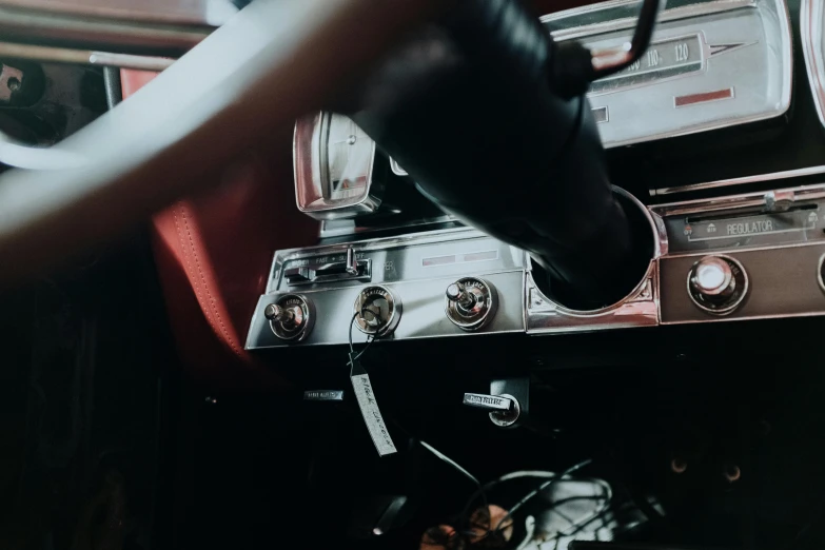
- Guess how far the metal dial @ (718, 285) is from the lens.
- From where the picture was taken, the metal dial @ (718, 285) is about 68.5 cm away.
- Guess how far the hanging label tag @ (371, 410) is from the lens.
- From where the picture was taken, the hanging label tag @ (371, 410) is about 78.7 cm away.
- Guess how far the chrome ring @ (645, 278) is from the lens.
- From where the picture was taken, the chrome ring @ (645, 278) is about 71.2 cm away.
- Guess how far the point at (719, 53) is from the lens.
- From where the picture was taken, the point at (719, 53) is about 74.2 cm away.
